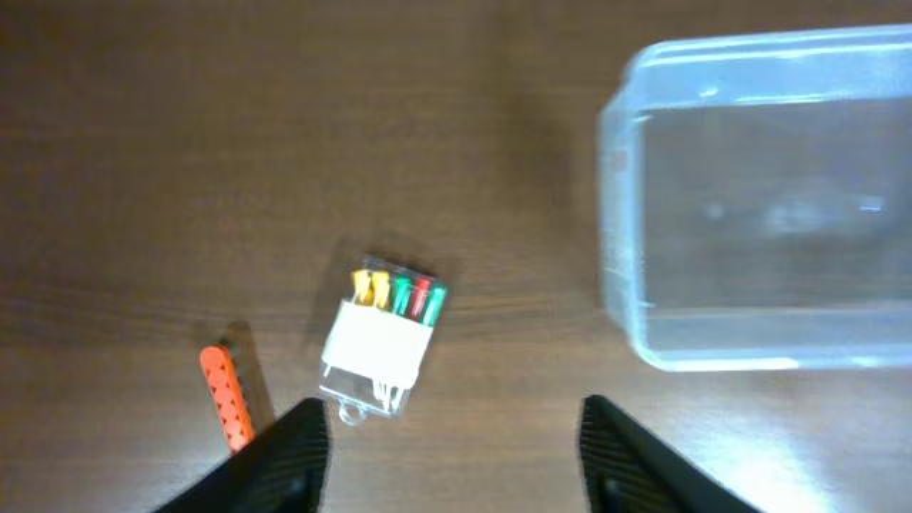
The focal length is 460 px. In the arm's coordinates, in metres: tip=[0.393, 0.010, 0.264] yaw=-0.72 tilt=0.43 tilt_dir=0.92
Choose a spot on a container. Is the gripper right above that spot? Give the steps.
Container: pixel (755, 158)
Where the gripper would land: (467, 292)
Error right in the picture ≈ 0.219 m
Error up in the picture ≈ 0.105 m
Picture right, in the arm's axes = (cos(yaw), sin(yaw)) = (cos(-0.72), sin(-0.72)) = (0.752, -0.659)
Picture up, in the arm's axes = (-sin(yaw), cos(yaw)) = (0.659, 0.752)
Move = error right × picture right + error up × picture up = 0.219 × (0.752, -0.659) + 0.105 × (0.659, 0.752) = (0.234, -0.065) m
Goal = tip + move = (0.393, 0.010) + (0.234, -0.065) = (0.627, -0.055) m
Length of the move = √(0.234² + (-0.065)²) = 0.243 m
Lined up (within 0.02 m)? 0.243 ≥ 0.02, so no
